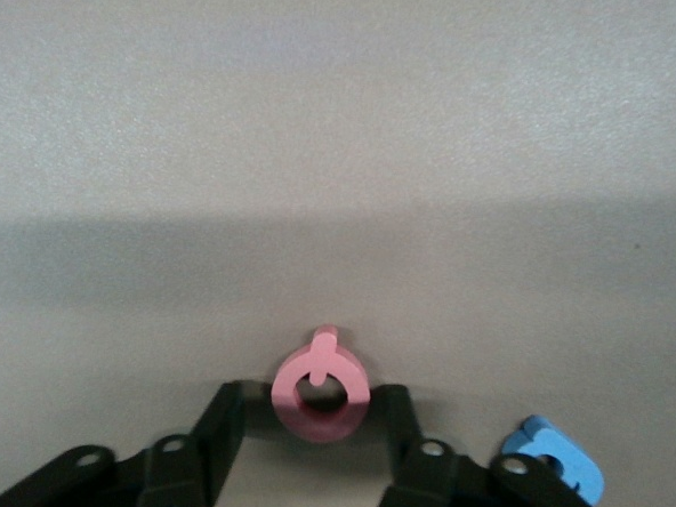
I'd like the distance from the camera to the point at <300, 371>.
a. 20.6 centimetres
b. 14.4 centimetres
b. 14.4 centimetres
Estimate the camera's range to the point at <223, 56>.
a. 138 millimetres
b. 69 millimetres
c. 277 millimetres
a. 138 millimetres
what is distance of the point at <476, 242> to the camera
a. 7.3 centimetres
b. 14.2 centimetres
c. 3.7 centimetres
b. 14.2 centimetres
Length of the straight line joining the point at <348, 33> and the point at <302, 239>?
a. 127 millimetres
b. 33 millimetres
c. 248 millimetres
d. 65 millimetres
d. 65 millimetres
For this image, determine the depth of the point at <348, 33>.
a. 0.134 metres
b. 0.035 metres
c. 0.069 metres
a. 0.134 metres
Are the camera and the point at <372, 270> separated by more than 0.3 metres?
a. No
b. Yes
a. No
